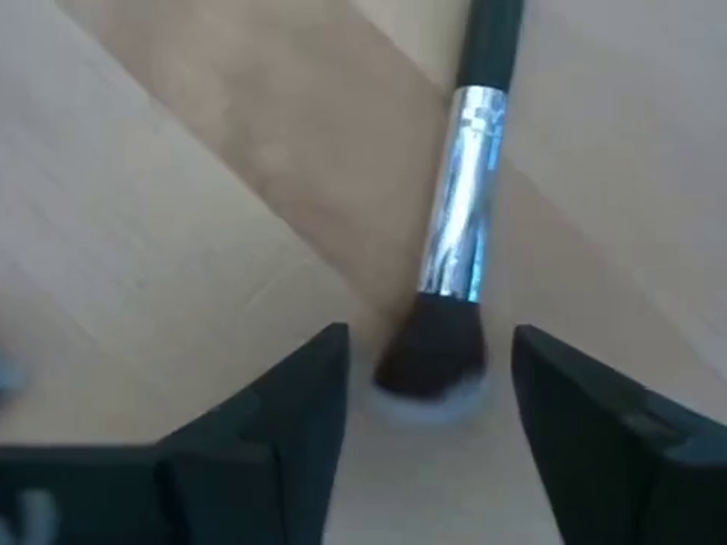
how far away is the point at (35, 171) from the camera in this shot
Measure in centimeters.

That's 10.9 cm.

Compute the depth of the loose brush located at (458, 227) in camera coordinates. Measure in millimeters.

The camera is 107 mm from the loose brush located at (458, 227).

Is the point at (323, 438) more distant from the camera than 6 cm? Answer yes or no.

Yes

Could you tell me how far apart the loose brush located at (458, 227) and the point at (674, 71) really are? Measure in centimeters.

7.6 cm or so.

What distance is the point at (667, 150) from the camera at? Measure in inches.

Somewhere near 4.8 in.

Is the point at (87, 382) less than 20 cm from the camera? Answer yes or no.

Yes

